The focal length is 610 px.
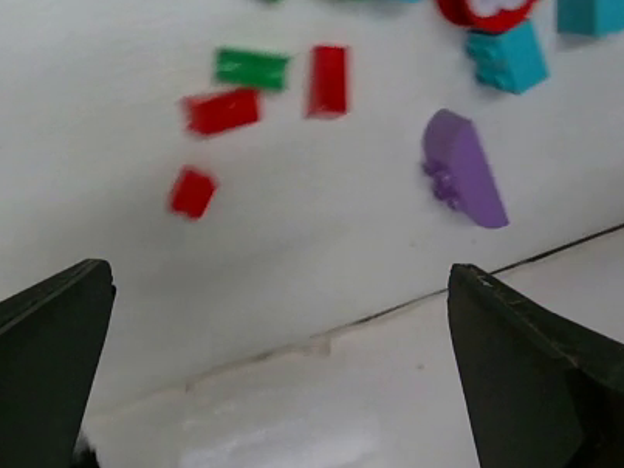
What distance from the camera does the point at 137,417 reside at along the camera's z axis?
0.338 m

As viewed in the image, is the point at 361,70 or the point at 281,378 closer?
the point at 361,70

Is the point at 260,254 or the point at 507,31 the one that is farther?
the point at 260,254

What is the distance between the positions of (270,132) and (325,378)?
0.499 feet

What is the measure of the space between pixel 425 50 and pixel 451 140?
0.160 feet

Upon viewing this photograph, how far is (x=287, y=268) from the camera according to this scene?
0.332m

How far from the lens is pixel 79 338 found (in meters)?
0.131

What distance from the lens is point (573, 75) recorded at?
1.100ft

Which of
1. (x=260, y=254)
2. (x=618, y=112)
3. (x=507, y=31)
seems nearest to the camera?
(x=507, y=31)

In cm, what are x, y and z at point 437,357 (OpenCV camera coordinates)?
(7.7, 7.6, 38.0)

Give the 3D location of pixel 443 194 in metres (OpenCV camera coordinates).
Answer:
(0.070, -0.021, 0.327)

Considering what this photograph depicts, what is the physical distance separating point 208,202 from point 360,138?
0.085m

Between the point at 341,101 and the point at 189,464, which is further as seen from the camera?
the point at 189,464

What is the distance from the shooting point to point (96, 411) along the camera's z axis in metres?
0.334

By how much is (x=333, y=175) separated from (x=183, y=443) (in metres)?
0.177

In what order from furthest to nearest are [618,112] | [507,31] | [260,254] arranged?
[618,112] → [260,254] → [507,31]

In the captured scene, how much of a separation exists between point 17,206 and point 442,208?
221mm

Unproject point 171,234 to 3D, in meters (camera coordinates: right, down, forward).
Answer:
(-0.071, 0.000, 0.306)

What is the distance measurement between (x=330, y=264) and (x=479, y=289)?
0.215 meters

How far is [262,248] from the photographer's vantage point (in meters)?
0.323

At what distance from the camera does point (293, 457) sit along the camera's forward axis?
14.94 inches

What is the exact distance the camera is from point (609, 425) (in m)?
0.073

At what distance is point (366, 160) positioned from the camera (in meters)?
0.320
